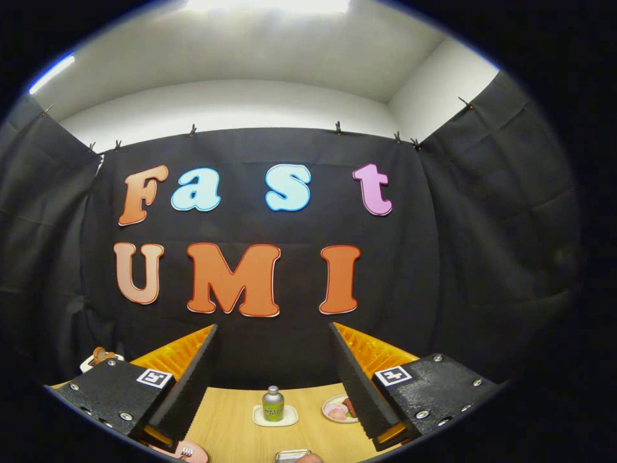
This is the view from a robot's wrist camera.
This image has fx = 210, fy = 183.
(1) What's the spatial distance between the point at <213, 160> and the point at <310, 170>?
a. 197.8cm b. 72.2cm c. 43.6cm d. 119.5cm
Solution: c
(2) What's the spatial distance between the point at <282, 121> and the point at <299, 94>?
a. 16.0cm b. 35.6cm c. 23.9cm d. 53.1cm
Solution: d
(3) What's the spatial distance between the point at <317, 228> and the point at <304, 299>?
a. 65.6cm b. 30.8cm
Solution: b
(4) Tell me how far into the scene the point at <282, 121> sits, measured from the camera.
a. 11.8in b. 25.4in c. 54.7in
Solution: c
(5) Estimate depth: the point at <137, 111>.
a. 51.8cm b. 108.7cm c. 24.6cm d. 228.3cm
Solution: b
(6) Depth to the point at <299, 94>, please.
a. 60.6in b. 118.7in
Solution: a
